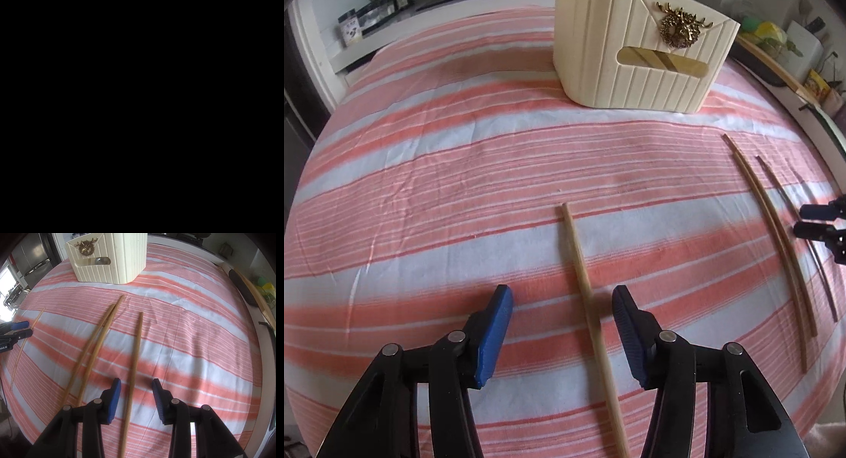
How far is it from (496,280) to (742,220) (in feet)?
0.627

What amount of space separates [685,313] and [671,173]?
0.104m

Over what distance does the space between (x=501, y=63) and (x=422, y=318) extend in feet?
0.896

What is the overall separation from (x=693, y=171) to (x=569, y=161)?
0.338 ft

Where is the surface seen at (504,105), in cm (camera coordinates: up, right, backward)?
(11.1, -5.4, -18.7)

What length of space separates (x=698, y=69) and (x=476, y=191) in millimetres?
220

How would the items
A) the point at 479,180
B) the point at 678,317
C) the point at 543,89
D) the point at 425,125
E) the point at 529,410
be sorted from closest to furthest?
the point at 529,410 < the point at 678,317 < the point at 479,180 < the point at 425,125 < the point at 543,89

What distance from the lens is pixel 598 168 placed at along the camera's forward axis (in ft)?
0.531

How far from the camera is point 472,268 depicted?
12.5 cm

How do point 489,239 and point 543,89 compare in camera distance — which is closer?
point 489,239

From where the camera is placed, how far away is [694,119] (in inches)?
8.05

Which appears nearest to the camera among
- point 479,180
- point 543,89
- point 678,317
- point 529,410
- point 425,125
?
point 529,410

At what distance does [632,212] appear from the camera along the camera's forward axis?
14.8 cm

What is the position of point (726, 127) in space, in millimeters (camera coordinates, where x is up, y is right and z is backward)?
(119, 190, -211)

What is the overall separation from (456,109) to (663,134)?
0.621ft

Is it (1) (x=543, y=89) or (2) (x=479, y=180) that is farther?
(1) (x=543, y=89)

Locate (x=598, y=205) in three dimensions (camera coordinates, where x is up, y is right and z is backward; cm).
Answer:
(1.5, 2.1, -14.9)

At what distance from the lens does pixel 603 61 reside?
0.150 metres

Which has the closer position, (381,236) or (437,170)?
(381,236)

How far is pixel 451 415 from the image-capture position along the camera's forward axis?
4.2 cm

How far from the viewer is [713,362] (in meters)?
0.064

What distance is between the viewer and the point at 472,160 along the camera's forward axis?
0.516 ft

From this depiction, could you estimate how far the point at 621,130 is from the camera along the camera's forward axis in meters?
0.181
